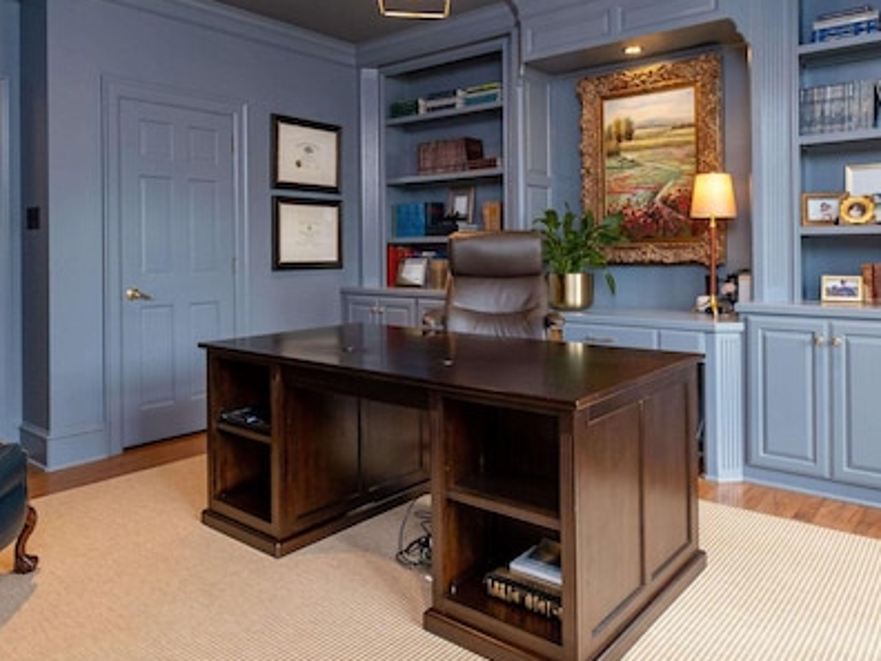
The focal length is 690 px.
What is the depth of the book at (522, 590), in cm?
195.6
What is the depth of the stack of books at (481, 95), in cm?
458.2
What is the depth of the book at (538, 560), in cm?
196.5
